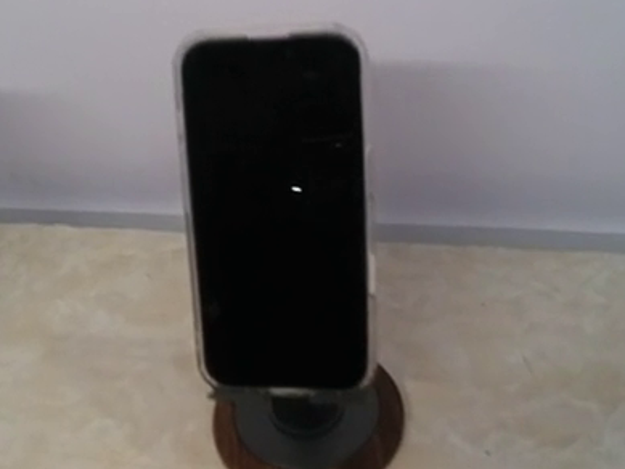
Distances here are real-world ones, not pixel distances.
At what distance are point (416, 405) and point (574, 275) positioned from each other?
130 millimetres

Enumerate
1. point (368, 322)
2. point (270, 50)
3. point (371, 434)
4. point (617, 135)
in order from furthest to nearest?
point (617, 135), point (371, 434), point (368, 322), point (270, 50)

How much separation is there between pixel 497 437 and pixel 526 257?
128mm

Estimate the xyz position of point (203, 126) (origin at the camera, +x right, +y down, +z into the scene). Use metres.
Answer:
(-0.042, -0.042, 0.314)

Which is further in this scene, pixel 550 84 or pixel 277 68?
pixel 550 84

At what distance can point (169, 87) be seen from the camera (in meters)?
0.48

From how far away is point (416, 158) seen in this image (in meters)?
0.49

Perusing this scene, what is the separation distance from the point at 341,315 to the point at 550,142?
0.21 m

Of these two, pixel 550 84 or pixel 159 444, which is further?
pixel 550 84

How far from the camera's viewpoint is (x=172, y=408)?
412 millimetres

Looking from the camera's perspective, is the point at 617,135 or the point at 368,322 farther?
the point at 617,135

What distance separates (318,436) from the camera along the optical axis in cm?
38.3

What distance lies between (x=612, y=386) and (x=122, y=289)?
280 millimetres

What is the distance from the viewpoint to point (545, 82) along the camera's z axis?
44.1 centimetres

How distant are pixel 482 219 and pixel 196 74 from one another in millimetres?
257

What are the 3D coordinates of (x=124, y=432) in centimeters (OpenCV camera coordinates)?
(-9.5, 10.1, 40.3)

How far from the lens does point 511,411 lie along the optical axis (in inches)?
15.59

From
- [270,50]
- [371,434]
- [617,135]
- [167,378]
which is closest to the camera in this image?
[270,50]

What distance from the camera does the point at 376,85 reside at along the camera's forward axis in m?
0.46

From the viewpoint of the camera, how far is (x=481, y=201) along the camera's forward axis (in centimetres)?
50.1

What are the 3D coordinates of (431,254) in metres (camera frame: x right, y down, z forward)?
(0.070, 0.012, 0.485)

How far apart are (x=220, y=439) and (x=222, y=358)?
7.2 centimetres

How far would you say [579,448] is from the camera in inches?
14.83
